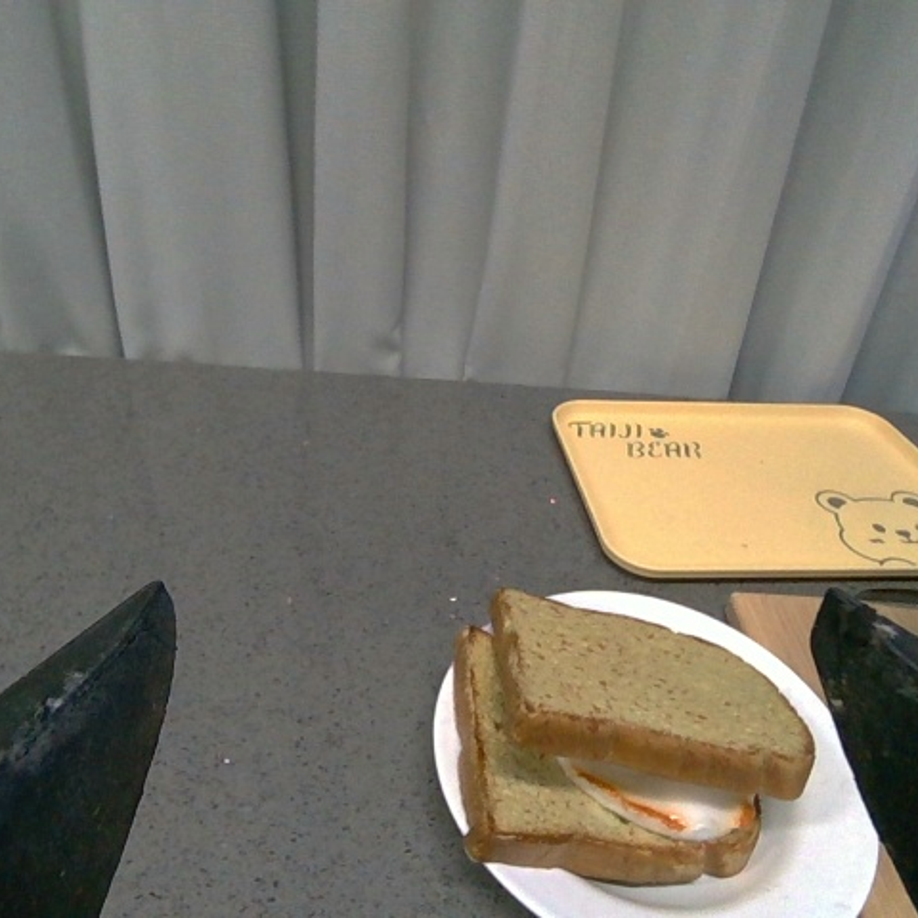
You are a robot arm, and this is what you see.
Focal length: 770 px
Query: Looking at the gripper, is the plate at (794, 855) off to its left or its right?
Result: right
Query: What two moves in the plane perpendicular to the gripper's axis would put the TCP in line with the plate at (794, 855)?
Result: 15.5 centimetres right and 24.5 centimetres down
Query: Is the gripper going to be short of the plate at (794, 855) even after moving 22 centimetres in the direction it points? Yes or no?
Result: no
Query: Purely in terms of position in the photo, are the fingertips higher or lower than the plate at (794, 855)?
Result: higher
